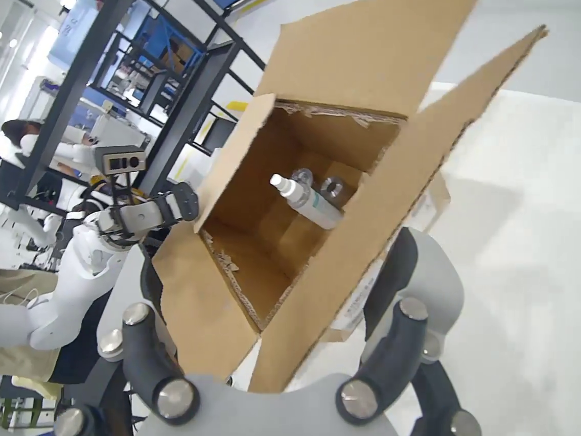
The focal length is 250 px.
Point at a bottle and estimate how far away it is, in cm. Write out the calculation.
Location: (301, 198)
Edge pixels: (296, 210), (312, 189)
Apparent size = sqrt((312 - 296)**2 + (210 - 189)**2) = 26 px
True size ~ 3.8 cm
Depth = focal length * true size / apparent size = 250 * 3.8 / 26 = 36.5 cm
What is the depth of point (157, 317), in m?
0.081
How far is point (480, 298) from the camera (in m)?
0.249
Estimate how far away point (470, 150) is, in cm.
29.8
